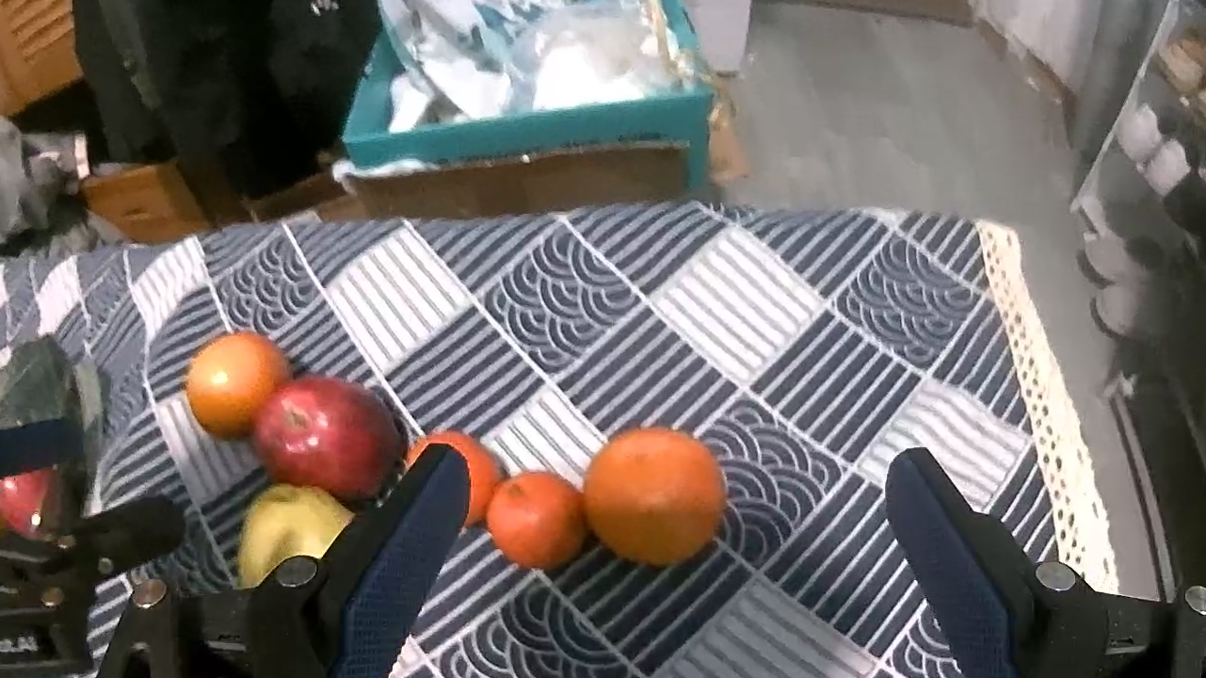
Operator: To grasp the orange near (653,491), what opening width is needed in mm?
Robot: 60
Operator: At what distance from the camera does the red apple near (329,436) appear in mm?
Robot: 227
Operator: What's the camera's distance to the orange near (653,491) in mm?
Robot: 226
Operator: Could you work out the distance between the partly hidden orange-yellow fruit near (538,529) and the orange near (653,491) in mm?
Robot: 53
